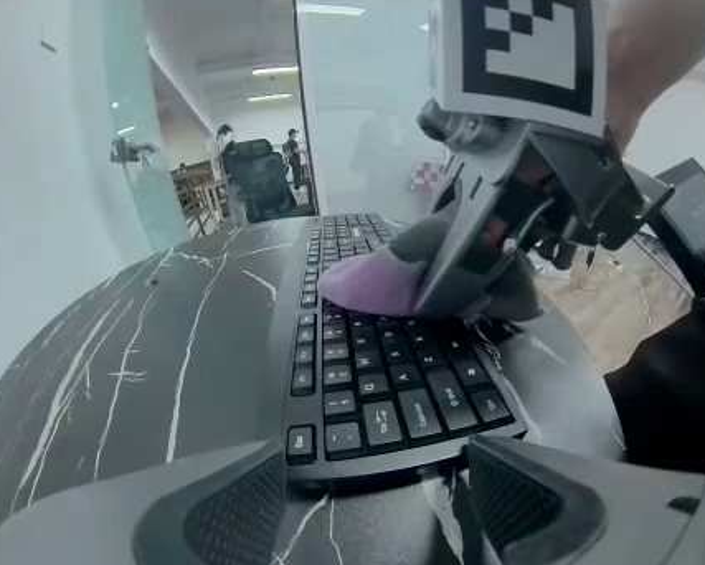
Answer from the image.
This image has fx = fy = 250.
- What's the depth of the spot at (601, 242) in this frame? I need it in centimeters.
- Approximately 10.6 centimeters
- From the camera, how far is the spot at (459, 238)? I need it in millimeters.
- Approximately 120 millimeters
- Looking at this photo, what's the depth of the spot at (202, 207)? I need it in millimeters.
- Approximately 3772 millimeters
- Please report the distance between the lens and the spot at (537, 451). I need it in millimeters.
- Approximately 50 millimeters
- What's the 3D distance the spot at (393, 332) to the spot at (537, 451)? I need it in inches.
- Approximately 4.6 inches
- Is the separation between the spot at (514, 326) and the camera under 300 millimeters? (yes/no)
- Yes
